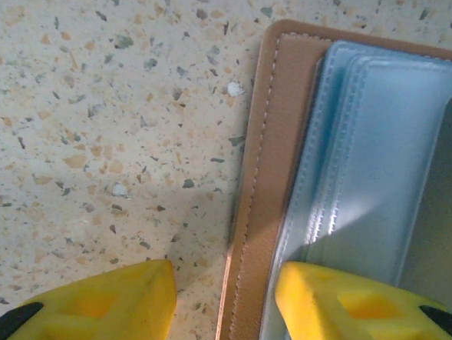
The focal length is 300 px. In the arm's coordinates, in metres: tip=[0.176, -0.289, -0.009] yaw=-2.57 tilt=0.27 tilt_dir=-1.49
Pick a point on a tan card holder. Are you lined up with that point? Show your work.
Tan card holder: pixel (251, 211)
Going straight down, the gripper lands at: (230, 274)
Gap right in the image ≈ 0.006 m
Gap up in the image ≈ 0.024 m
Image right, in the arm's axes = (cos(yaw), sin(yaw)) = (cos(-2.57), sin(-2.57)) = (-0.841, -0.541)
Image up, in the arm's axes = (-sin(yaw), cos(yaw)) = (0.541, -0.841)
Move = gap right * image right + gap up * image up = 0.006 * (-0.841, -0.541) + 0.024 * (0.541, -0.841) = (0.008, -0.023) m
Target = tip + move = (0.176, -0.289) + (0.008, -0.023) = (0.184, -0.312) m
Distance to move = sqrt(0.008^2 + (-0.023)^2) = 0.024 m
Lined up (within 0.02 m)? 0.024 >= 0.02, so no
